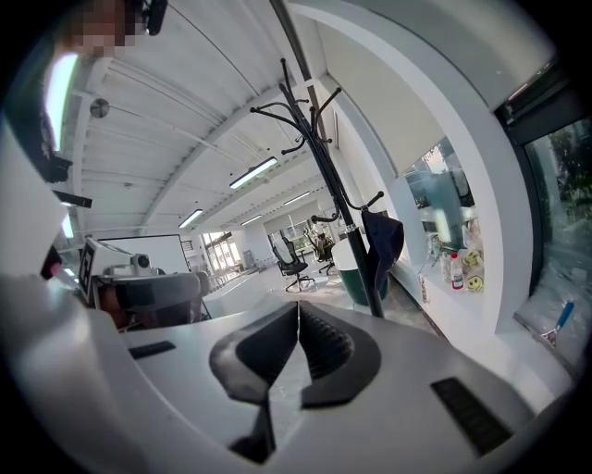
From the lens, pixel (174, 174) is about 201 centimeters away.
From the viewpoint of this photo, pixel (267, 169) is 342 centimeters away.
The straight-line distance between pixel (400, 314) and pixel (174, 174) is 391 centimeters.
The camera is separated from pixel (396, 230) by 39 centimeters.
Of pixel (225, 206) and pixel (194, 215), nearest the camera position is pixel (194, 215).
The estimated distance from pixel (396, 230) to pixel (194, 215) is 429 centimeters.
Pixel (400, 314) is at a depth of 105 centimeters.
The z-distance from the camera to pixel (222, 201) is 402 centimeters.
